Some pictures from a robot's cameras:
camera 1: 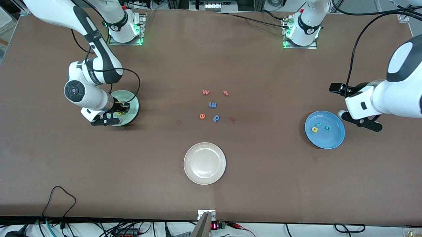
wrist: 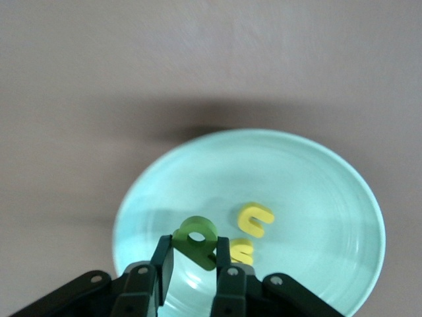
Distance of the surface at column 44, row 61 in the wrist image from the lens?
17.8 cm
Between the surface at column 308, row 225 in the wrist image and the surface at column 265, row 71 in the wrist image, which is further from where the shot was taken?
the surface at column 308, row 225 in the wrist image
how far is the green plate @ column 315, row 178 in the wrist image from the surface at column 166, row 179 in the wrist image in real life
10.9 cm
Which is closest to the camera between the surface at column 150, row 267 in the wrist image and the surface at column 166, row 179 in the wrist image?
the surface at column 150, row 267 in the wrist image
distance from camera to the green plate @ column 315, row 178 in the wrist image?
18.5 cm
